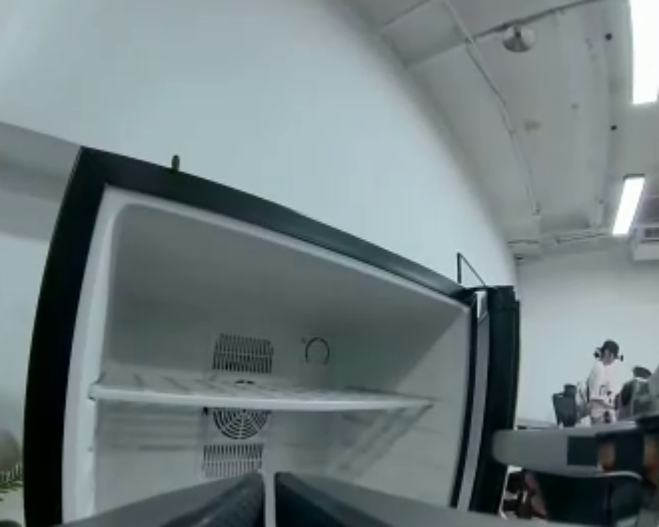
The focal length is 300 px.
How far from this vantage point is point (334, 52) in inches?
46.60

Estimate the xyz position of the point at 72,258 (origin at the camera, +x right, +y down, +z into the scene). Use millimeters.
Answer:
(-123, -8, 115)

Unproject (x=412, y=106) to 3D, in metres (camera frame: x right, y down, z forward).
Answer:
(0.499, -0.919, 1.758)

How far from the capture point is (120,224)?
5.72 inches

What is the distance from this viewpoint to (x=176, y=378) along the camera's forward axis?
30.1cm

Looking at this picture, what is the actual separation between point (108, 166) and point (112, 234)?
1.50 inches

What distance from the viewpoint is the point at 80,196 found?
0.12m

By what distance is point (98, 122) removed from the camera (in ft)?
1.44

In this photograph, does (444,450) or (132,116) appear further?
(132,116)

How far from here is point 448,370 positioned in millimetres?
332

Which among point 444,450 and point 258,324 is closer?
point 444,450

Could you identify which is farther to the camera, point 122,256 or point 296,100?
point 296,100

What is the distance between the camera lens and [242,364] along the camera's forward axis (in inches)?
14.03

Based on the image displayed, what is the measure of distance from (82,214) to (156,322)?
21.6 centimetres

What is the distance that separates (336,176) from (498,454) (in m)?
0.86

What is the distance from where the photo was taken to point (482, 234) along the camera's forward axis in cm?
245.0

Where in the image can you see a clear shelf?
(264, 400)

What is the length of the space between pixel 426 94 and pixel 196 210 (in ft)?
7.75
